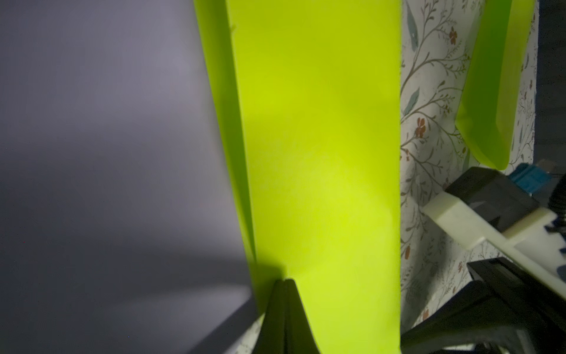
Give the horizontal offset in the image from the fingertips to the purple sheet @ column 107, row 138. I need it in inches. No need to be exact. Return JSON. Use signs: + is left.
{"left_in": 2}

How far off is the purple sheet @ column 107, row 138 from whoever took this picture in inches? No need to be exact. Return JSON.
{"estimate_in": 2}

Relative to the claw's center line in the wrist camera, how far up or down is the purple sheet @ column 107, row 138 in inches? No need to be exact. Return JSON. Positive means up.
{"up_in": 3}

